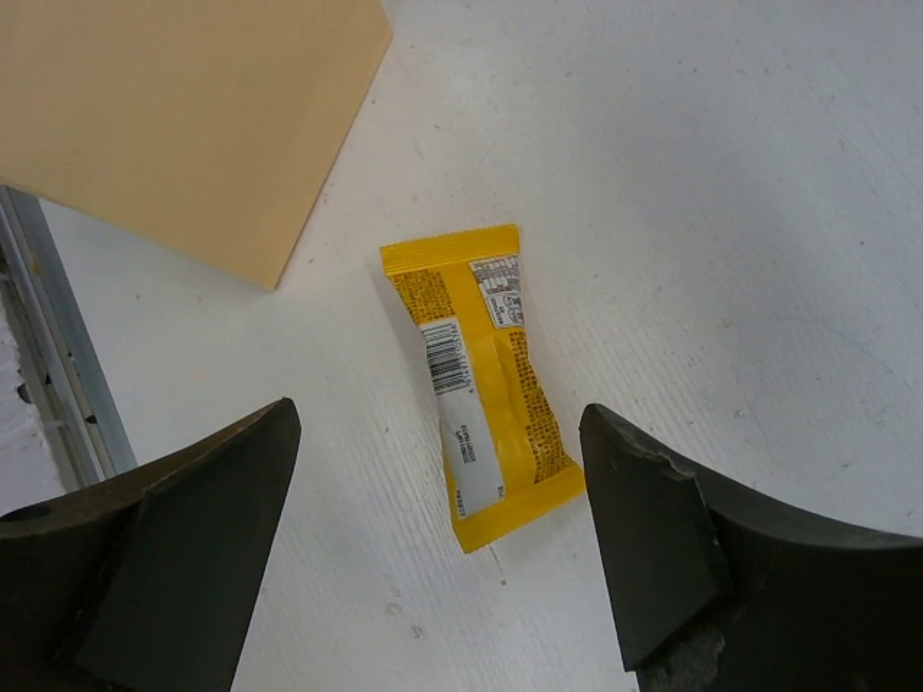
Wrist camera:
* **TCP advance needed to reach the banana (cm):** not in view
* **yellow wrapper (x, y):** (x=483, y=389)
